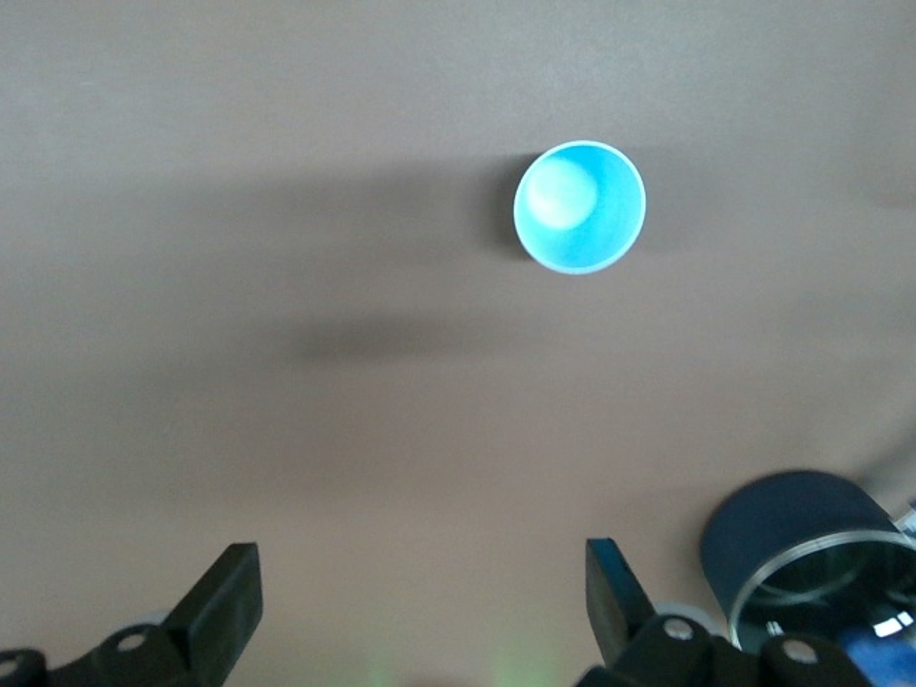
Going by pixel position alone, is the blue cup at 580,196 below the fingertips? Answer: No.
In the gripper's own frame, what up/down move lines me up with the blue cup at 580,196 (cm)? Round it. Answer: up: 14
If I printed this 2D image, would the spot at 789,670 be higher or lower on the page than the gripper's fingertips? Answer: Lower.
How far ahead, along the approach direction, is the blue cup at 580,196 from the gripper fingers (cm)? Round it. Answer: 24
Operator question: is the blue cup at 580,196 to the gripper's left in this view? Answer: No.
